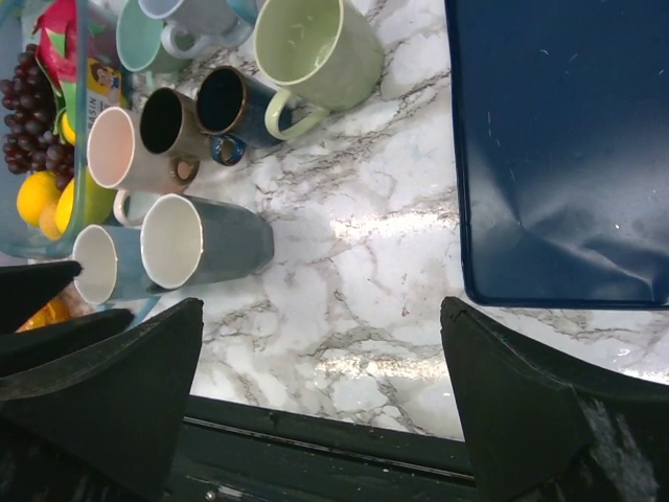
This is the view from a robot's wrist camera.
- Estimate how far from the lens the spot at (567,307) is.
a) 300.1 cm
b) 139.9 cm
c) 65.2 cm
d) 30.4 cm
- d
- Which is further off, the spot at (120,261) or the spot at (517,264)?
a) the spot at (517,264)
b) the spot at (120,261)
- b
- What's the depth to the spot at (356,76)?
a) 14.0 cm
b) 34.9 cm
c) 22.1 cm
d) 55.2 cm
- b
